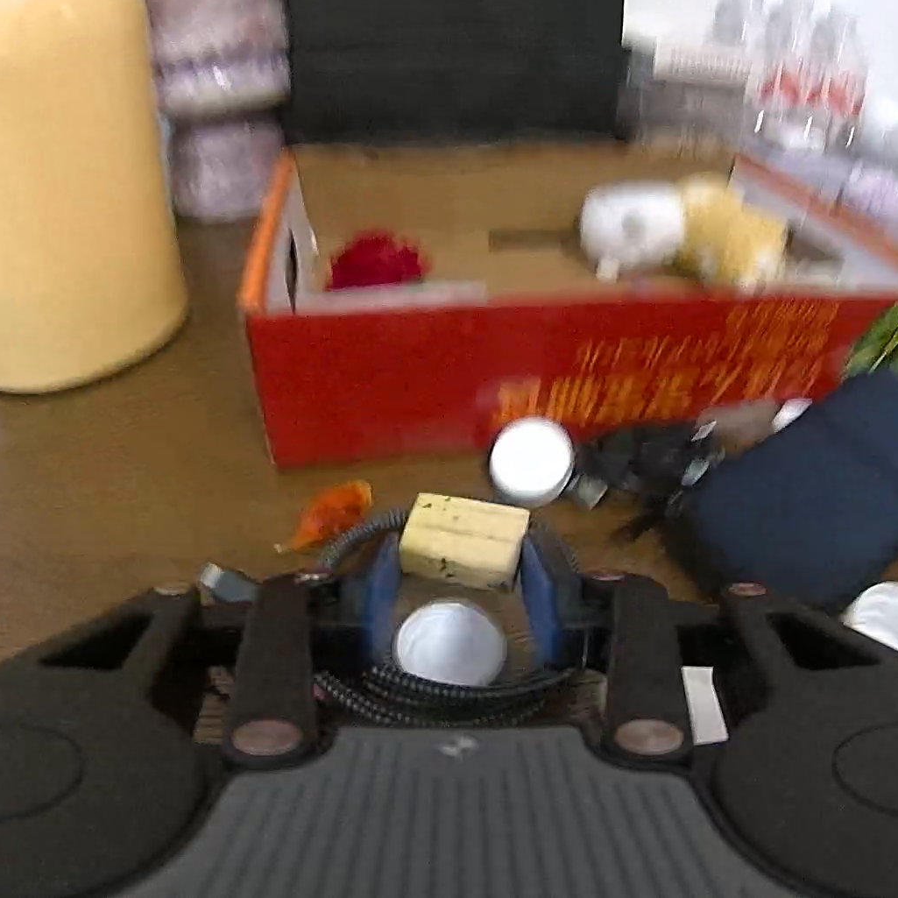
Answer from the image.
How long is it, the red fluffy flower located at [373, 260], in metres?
0.050
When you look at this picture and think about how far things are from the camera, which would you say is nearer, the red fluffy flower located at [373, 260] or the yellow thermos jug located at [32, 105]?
yellow thermos jug
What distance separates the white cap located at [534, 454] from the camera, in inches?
9.2
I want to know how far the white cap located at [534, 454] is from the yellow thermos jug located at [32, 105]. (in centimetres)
25.9
